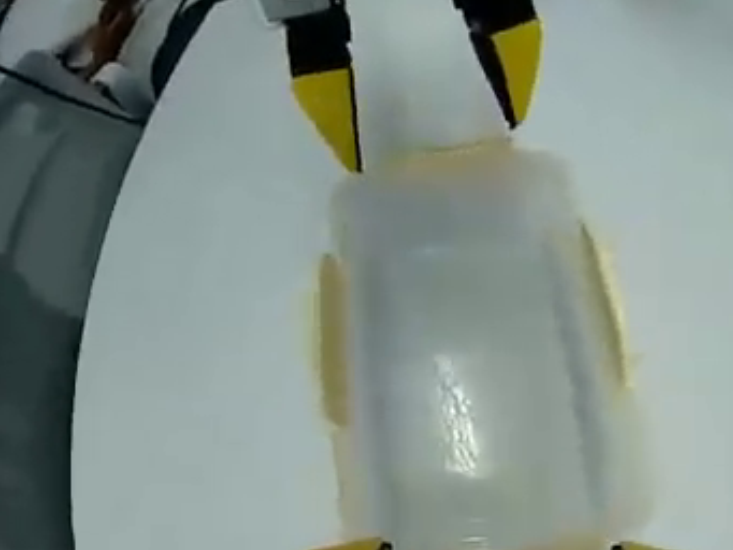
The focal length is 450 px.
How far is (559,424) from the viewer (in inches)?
7.90

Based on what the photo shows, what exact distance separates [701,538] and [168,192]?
0.43 meters

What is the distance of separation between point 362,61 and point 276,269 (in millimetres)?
214

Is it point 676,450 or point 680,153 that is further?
point 680,153

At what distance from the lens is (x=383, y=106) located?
33.8 centimetres

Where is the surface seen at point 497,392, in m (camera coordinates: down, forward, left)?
(0.059, 0.217, -0.065)

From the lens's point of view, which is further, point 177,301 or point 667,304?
point 177,301

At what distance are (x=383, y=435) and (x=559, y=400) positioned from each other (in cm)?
9.2

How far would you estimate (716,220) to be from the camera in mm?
232

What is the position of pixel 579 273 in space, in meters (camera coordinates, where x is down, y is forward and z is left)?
(-0.002, 0.237, -0.119)

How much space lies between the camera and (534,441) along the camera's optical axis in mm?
200

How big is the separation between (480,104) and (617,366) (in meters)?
0.22

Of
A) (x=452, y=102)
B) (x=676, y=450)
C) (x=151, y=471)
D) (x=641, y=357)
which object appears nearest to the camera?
(x=676, y=450)

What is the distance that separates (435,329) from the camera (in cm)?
24.1

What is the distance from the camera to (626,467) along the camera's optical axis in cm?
18.1

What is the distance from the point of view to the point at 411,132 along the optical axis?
1.039ft

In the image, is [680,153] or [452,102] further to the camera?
[452,102]

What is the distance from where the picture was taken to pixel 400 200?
28.8 cm

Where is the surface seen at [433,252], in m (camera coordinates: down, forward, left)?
(-0.013, 0.264, -0.039)

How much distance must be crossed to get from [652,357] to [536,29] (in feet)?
0.58

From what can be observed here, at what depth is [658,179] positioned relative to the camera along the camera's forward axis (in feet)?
0.84

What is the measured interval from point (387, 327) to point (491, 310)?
0.06 metres

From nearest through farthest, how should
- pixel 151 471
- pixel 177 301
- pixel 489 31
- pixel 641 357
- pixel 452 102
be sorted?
pixel 489 31 < pixel 641 357 < pixel 151 471 < pixel 177 301 < pixel 452 102
